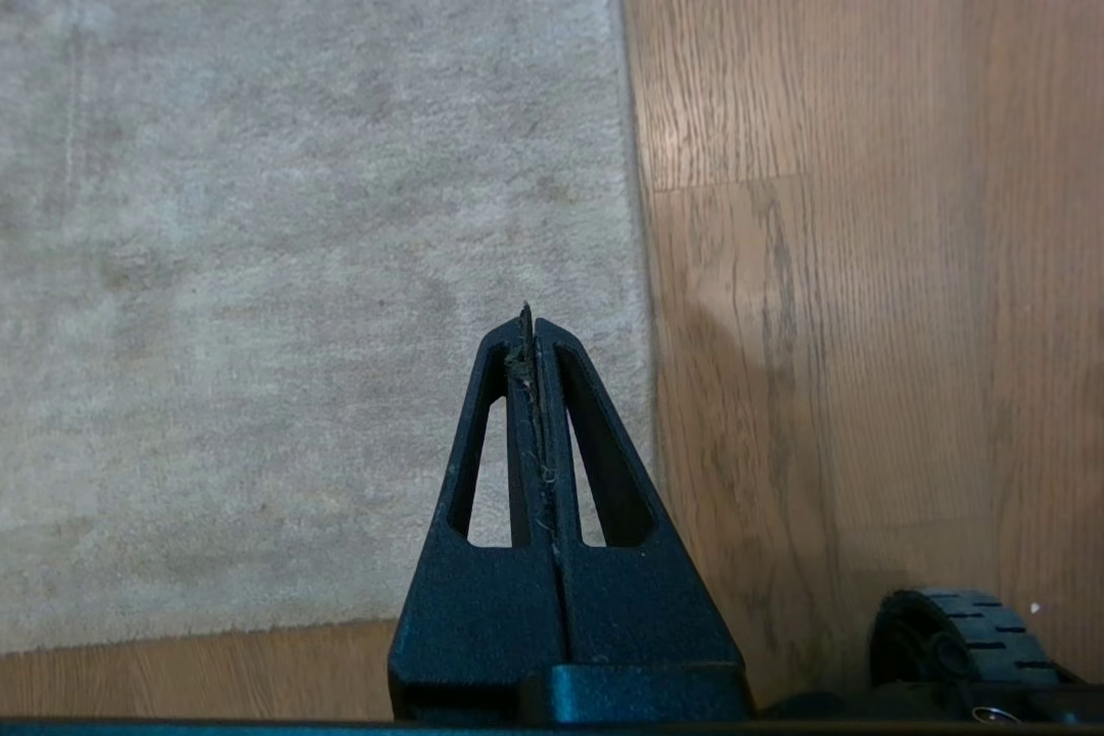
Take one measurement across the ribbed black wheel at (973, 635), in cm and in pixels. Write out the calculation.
True span ≈ 12.1 cm
Edges: (871, 637), (1031, 635)
Apparent span = √((1031 - 871)² + (637 - 635)²) = 160 px
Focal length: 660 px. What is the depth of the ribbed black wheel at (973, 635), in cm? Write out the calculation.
Depth = focal length · true span / apparent span = 660 · 12.1 / 160 = 49.9 cm
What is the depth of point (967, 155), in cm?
53.5
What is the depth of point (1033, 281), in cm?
54.0
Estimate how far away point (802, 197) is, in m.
0.545
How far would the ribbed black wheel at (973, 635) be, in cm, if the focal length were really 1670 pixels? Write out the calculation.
Depth = focal length · true span / apparent span = 1670 · 12.1 / 160 = 126.3 cm
